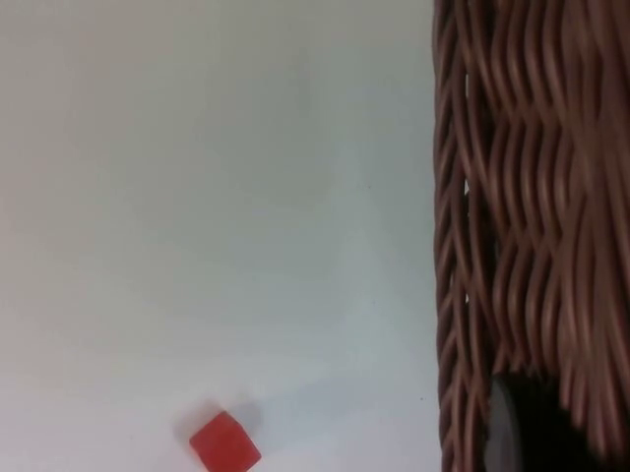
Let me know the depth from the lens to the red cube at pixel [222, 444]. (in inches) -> Looks like 13.9 inches.
